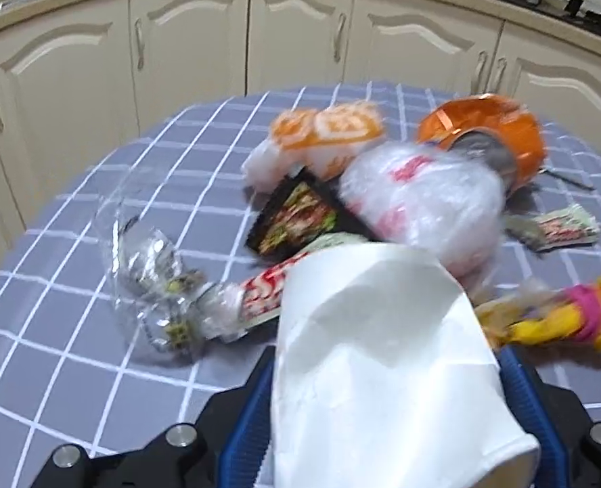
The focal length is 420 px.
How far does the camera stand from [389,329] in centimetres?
10.0

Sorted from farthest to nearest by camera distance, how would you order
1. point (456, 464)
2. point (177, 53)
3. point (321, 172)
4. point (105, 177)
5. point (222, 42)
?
point (222, 42)
point (177, 53)
point (105, 177)
point (321, 172)
point (456, 464)

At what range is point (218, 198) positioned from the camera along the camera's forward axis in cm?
26.6

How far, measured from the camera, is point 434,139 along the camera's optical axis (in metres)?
0.298

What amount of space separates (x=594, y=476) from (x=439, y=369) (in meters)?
0.048

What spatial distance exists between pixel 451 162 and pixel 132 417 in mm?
203

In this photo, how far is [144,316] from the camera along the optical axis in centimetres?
18.8

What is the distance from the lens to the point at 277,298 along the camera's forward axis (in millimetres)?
181

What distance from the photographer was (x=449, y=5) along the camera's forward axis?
2.675ft

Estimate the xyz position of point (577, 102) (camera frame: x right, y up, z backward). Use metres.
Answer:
(0.588, 0.319, -0.724)

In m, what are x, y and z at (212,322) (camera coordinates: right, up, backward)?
(-0.038, -0.032, -0.171)

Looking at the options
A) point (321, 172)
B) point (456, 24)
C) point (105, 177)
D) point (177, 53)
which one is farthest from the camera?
point (177, 53)

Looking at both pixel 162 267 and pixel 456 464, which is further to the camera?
pixel 162 267

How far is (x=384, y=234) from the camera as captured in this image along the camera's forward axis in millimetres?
200

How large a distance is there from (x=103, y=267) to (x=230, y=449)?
178mm

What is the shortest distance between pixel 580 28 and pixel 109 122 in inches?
47.76

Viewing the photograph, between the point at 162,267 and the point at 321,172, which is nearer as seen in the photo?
the point at 162,267

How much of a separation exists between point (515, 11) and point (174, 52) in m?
0.922

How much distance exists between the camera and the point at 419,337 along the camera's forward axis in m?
0.101

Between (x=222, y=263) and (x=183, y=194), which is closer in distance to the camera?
(x=222, y=263)

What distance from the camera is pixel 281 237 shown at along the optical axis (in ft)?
0.702

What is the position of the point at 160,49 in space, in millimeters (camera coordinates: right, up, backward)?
(-428, 545, -1061)

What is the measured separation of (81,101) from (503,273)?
108.9 centimetres
